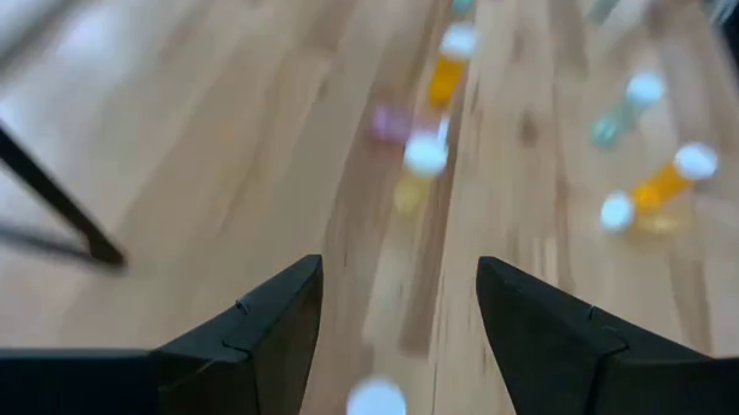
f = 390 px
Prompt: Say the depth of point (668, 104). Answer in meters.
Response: ~0.414 m

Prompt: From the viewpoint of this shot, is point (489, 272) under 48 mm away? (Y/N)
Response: N

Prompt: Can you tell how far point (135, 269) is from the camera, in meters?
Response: ~0.252 m

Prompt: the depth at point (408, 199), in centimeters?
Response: ~30.8 cm

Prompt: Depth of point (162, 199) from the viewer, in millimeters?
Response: ~278 mm

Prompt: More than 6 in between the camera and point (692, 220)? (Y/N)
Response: Y

